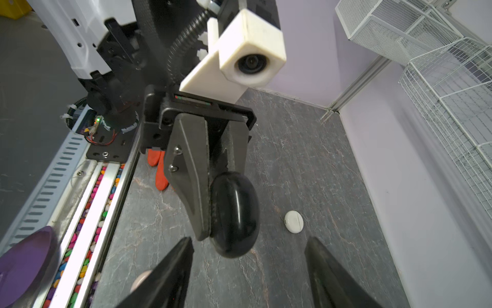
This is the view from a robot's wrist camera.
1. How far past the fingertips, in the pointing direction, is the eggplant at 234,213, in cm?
1.1 cm
